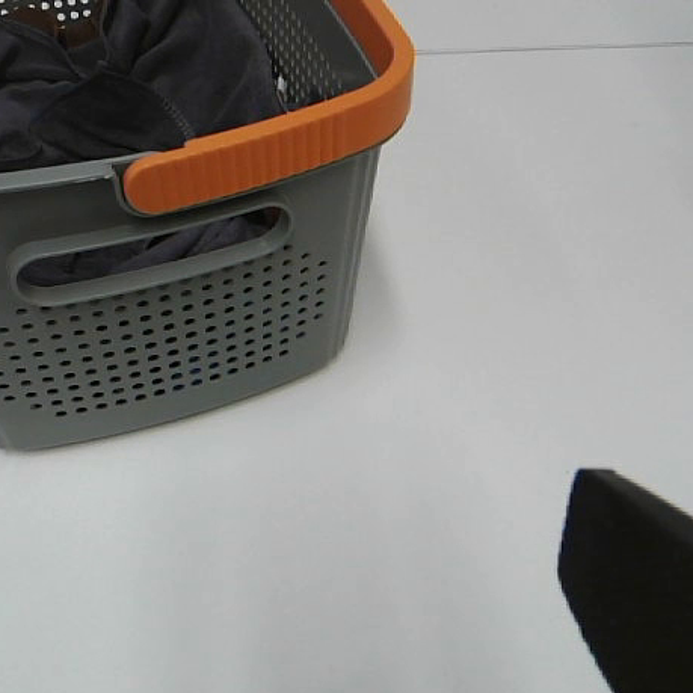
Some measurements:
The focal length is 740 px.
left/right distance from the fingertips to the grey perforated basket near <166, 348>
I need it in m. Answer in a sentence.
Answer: It's 0.047 m left.
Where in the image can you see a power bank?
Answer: I can't see the power bank here.
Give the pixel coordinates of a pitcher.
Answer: No pitcher in view, so I can't say.
